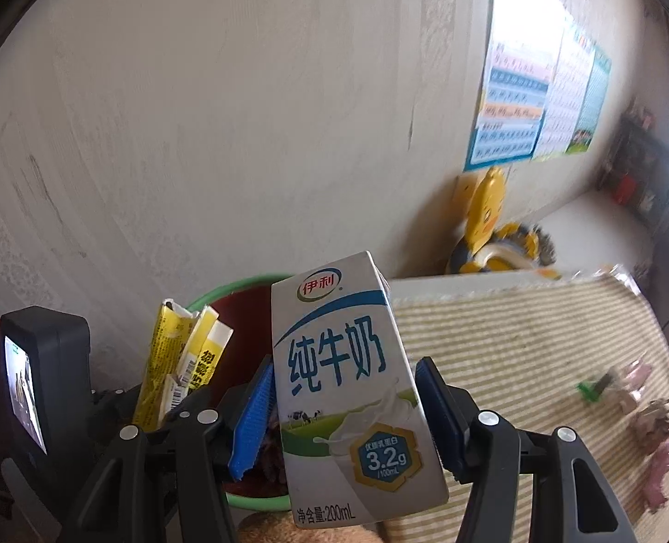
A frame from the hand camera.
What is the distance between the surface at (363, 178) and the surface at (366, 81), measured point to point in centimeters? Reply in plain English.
Close to 18.5 cm.
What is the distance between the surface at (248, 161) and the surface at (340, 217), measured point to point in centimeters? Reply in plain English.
Close to 22.4 cm.
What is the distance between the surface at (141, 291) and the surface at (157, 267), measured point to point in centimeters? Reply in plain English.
Close to 6.0 cm.
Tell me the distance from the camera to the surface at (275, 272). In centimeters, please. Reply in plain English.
Looks like 55.3 cm.
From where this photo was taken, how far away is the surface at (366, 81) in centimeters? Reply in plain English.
Estimated at 36.7 cm.
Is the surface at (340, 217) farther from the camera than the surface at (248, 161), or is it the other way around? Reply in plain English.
It would be the surface at (340, 217).
